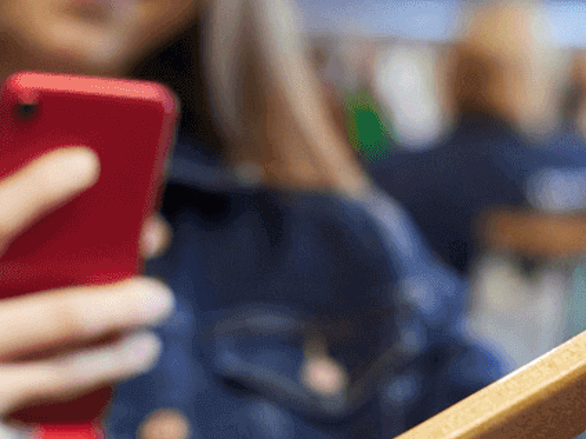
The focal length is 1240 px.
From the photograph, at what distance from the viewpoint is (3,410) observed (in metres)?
0.58

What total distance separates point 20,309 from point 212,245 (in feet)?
1.04

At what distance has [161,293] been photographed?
0.62m

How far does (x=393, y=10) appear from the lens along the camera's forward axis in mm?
3113

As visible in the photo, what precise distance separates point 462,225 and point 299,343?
125 centimetres

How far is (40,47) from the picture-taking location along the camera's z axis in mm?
818

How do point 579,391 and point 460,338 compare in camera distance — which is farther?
point 460,338

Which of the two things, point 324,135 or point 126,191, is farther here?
point 324,135

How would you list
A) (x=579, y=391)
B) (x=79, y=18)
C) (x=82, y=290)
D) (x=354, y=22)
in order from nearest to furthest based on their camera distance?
(x=579, y=391) → (x=82, y=290) → (x=79, y=18) → (x=354, y=22)

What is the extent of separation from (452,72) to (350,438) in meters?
1.72

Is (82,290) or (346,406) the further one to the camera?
(346,406)

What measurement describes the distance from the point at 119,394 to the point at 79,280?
21cm

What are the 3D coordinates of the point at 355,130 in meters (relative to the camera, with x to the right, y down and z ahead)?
(0.14, -0.19, 2.68)

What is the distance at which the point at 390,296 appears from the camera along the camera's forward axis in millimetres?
847

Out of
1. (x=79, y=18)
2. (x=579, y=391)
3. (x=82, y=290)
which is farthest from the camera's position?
(x=79, y=18)

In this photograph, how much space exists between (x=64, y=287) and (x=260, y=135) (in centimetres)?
34

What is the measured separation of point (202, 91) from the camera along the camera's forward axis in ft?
3.03

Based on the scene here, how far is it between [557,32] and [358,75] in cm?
76

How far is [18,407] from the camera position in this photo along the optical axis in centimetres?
61

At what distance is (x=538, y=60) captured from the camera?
97.2 inches

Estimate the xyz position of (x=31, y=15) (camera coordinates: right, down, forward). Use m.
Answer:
(-0.17, -0.13, 0.81)

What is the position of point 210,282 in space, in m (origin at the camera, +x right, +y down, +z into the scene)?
(-0.06, 0.04, 0.87)

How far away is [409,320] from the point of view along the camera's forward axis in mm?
839
